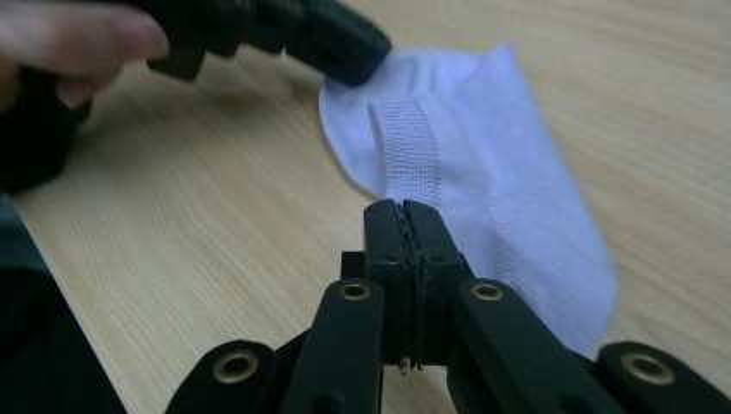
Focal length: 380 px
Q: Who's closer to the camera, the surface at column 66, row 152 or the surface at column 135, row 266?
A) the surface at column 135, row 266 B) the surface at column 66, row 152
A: A
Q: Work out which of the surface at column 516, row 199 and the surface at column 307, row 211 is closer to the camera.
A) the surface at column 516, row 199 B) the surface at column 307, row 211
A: A
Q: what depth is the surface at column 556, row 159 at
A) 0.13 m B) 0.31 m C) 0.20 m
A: A
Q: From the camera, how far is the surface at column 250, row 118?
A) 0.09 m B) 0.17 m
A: B
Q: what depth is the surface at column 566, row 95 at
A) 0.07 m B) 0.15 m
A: B
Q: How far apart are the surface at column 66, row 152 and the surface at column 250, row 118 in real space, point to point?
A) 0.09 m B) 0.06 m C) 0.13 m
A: A
